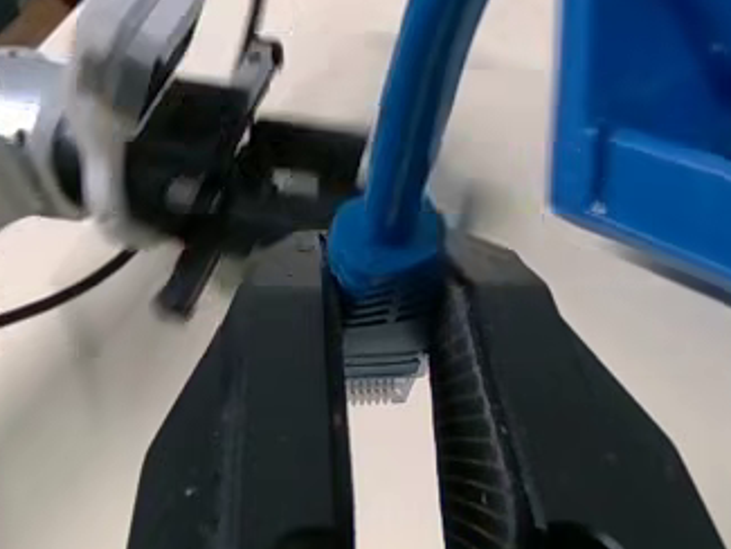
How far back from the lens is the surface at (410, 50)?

6.8 centimetres

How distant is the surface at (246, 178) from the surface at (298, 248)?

23.5 centimetres

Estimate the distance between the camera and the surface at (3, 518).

35.3 centimetres

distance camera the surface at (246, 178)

31.7 centimetres

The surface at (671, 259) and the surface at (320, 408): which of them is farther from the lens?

The surface at (671, 259)

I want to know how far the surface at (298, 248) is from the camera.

8.7 centimetres

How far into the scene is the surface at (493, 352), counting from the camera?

7.4 centimetres

